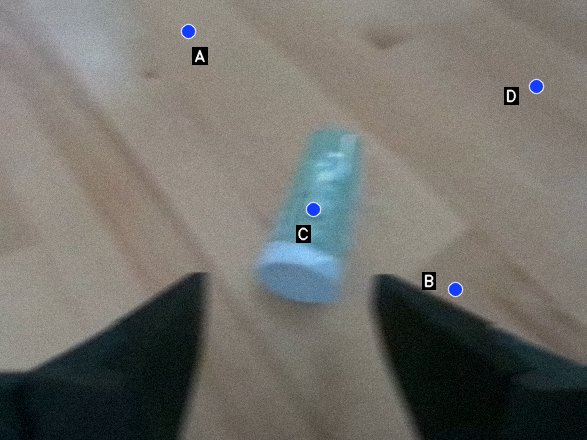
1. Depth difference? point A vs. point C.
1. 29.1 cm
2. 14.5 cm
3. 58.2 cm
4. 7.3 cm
4
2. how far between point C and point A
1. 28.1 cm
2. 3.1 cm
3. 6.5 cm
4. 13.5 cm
4
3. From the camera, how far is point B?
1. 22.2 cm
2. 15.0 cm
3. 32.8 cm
2
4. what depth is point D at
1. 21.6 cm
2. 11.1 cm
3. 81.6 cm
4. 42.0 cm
1
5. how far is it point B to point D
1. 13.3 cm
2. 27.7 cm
1
